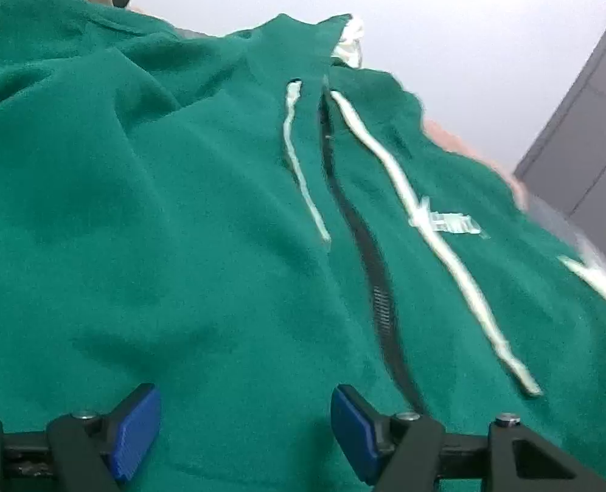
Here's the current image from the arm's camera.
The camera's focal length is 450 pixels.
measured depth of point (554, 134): 164.1 cm
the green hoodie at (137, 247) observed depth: 20.0 cm
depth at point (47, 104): 19.5 cm
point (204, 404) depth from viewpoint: 17.1 cm
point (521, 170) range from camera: 178.7 cm
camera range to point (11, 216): 17.6 cm
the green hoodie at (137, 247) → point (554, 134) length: 187.6 cm
